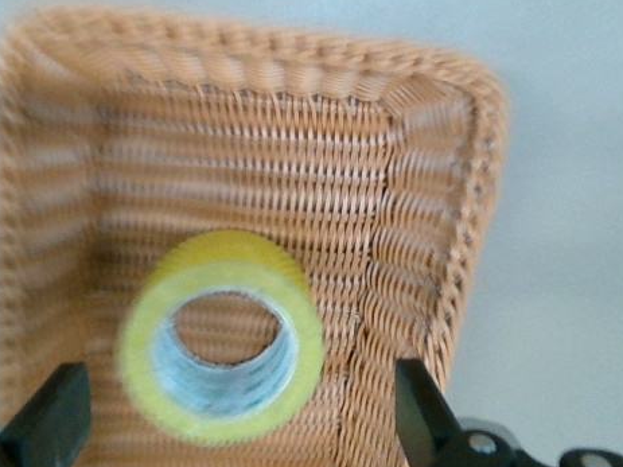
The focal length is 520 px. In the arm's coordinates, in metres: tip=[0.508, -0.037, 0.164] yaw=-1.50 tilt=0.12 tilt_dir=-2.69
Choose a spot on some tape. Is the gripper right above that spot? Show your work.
Tape: at (225, 257)
Going straight down, the gripper lands at: (244, 220)
Offset right in the image ≈ -0.010 m
Offset up in the image ≈ -0.005 m
Image right, in the arm's axes = (cos(yaw), sin(yaw)) = (cos(-1.50), sin(-1.50)) = (0.071, -0.997)
Image up, in the arm's axes = (-sin(yaw), cos(yaw)) = (0.997, 0.071)
Move = offset right × image right + offset up × image up = -0.010 × (0.071, -0.997) + (-0.005) × (0.997, 0.071) = (-0.006, 0.010) m
Goal = tip + move = (0.508, -0.037) + (-0.006, 0.010) = (0.502, -0.027) m
Length of the move = √((-0.006)² + 0.010²) = 0.012 m
Lined up (within 0.02 m)? 0.012 < 0.02, so yes
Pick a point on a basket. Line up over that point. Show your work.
Basket: at (246, 58)
Going straight down, the gripper lands at: (244, 220)
Offset right in the image ≈ 0.004 m
Offset up in the image ≈ 0.095 m
Image right, in the arm's axes = (cos(yaw), sin(yaw)) = (cos(-1.50), sin(-1.50)) = (0.071, -0.997)
Image up, in the arm's axes = (-sin(yaw), cos(yaw)) = (0.997, 0.071)
Move = offset right × image right + offset up × image up = 0.004 × (0.071, -0.997) + 0.095 × (0.997, 0.071) = (0.095, 0.003) m
Goal = tip + move = (0.508, -0.037) + (0.095, 0.003) = (0.603, -0.034) m
Length of the move = √(0.095² + 0.003²) = 0.095 m
Already lined up (within 0.02 m)? 0.095 ≥ 0.02, so no
